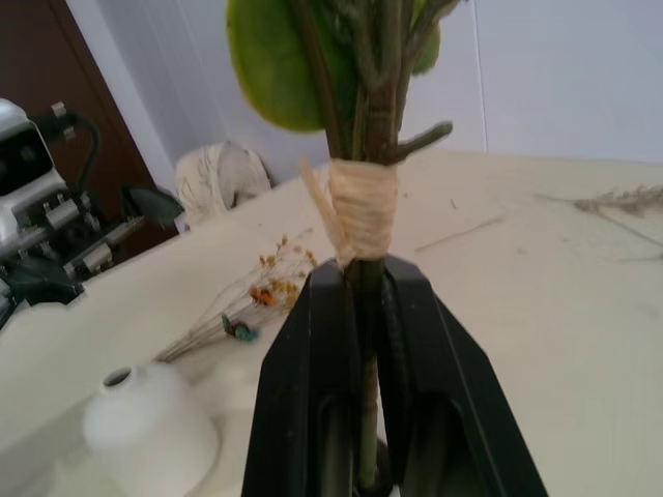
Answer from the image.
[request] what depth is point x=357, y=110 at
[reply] roughly 75 mm
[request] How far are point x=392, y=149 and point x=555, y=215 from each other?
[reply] roughly 478 mm
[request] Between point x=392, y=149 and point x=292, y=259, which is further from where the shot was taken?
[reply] point x=292, y=259
